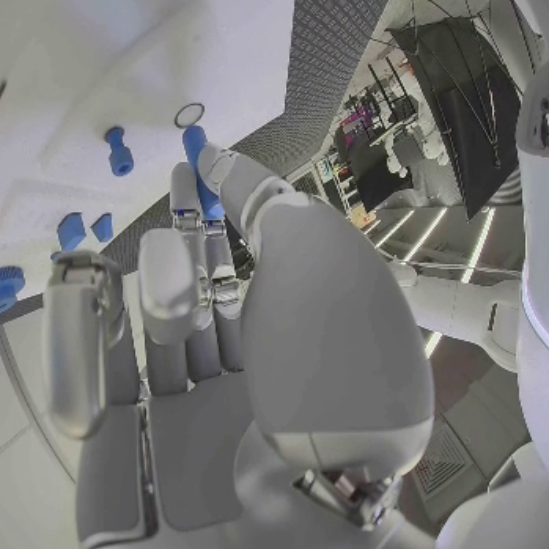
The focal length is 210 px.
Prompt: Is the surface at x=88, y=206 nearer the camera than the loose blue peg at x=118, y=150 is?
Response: no

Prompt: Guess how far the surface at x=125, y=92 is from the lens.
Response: 2.7 in

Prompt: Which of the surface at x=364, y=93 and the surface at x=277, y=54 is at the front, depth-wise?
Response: the surface at x=277, y=54

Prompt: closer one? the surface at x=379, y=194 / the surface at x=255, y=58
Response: the surface at x=255, y=58

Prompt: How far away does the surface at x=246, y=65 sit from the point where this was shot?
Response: 4.3 in

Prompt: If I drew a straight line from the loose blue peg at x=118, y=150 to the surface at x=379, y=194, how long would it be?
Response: 133.0 in

